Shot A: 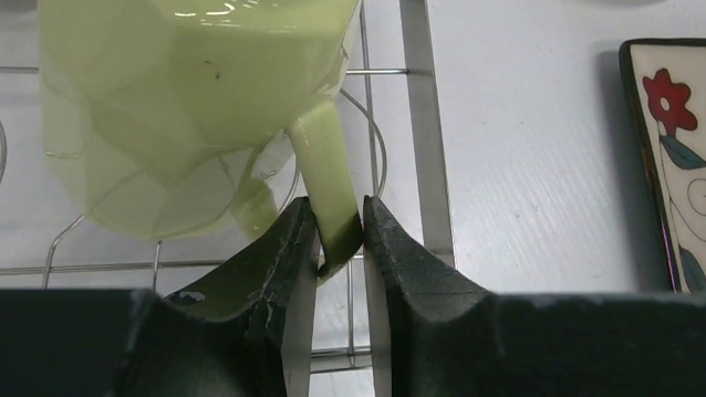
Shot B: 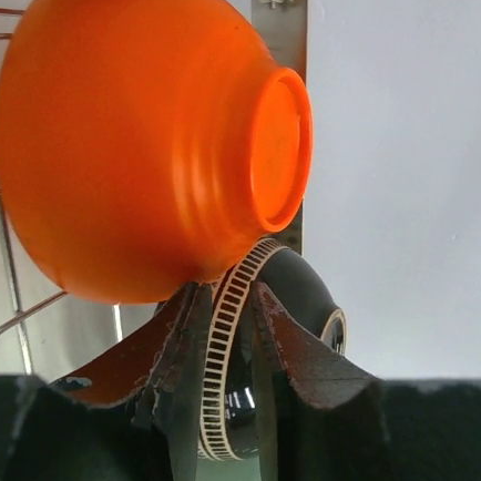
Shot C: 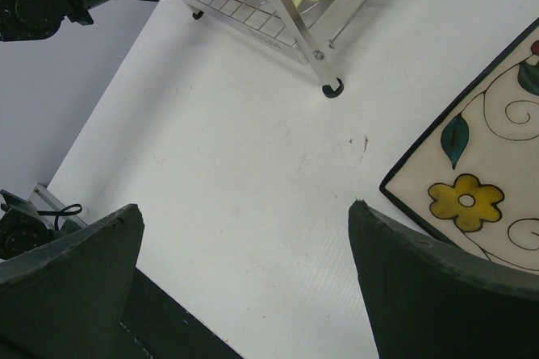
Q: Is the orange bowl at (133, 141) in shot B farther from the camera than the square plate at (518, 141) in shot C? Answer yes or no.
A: no
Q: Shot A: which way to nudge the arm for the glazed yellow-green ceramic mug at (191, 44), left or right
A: left
